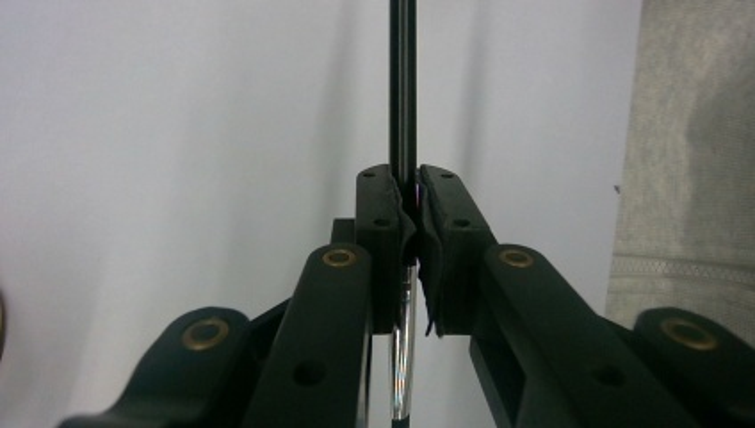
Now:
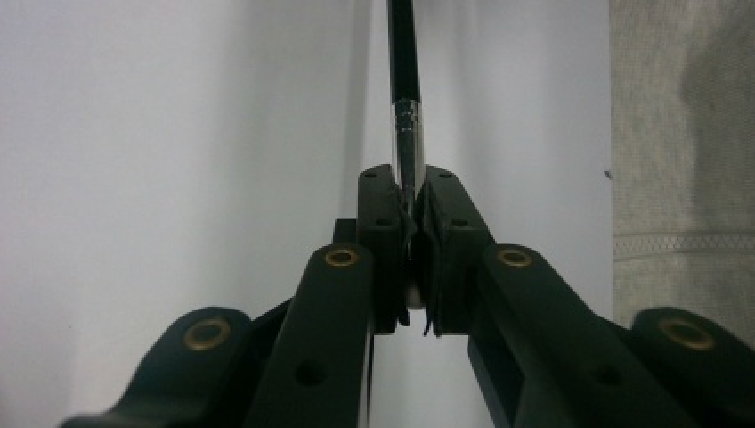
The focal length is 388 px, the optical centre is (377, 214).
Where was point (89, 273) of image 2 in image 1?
[123, 216]
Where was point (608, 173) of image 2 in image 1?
[617, 188]
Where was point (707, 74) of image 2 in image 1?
[713, 119]
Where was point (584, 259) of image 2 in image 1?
[587, 267]
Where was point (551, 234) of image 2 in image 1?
[560, 240]
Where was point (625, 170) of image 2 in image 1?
[629, 195]
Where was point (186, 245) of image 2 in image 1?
[221, 202]
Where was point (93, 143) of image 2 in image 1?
[144, 94]
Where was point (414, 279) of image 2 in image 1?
moved
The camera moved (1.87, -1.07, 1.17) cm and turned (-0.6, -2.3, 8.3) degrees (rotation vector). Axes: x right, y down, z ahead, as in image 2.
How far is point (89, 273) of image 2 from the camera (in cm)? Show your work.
Same point in image 1: (123, 216)
Lens distortion: small
Without the rotation = (123, 216) rotated by (0.6, 2.3, -8.3) degrees = (147, 247)
Parallax in x = 147 - 89 = 58 px
Pixels from centre = 147 - 377 = -230 px
Depth = (focal length · move right - pixels from centre · move ahead) / parallax = (388 · 1.87 - (-230) · 1.17) / 58 = (725.56 - (-269.1)) / 58 = 994.66 / 58 = 17.1 cm
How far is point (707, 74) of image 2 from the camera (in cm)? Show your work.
Same point in image 1: (713, 119)
Lens distortion: small
Without the rotation = (713, 119) rotated by (0.6, 2.3, -8.3) degrees = (724, 61)
Parallax in x = 724 - 707 = 17 px
Pixels from centre = 724 - 377 = 347 px
Depth = (focal length · move right - pixels from centre · move ahead) / parallax = (388 · 1.87 - 347 · 1.17) / 17 = (725.56 - 405.99) / 17 = 319.57 / 17 = 18.8 cm
